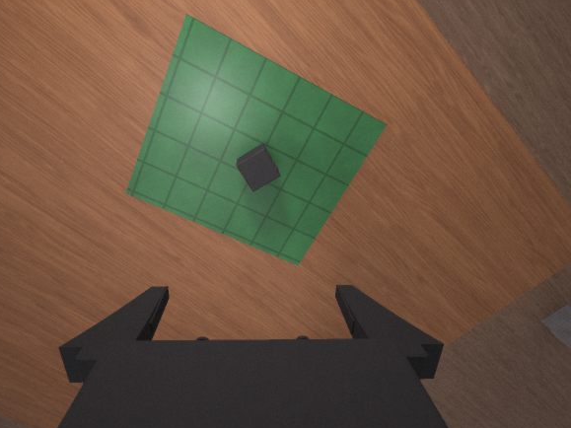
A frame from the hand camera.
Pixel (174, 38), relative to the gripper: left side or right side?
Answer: Left.
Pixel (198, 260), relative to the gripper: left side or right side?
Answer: Left.
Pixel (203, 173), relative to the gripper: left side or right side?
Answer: Left.
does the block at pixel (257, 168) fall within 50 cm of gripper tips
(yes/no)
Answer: Yes.
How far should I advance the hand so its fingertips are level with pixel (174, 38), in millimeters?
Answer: 327 mm.
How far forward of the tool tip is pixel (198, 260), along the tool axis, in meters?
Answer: 0.335 m.
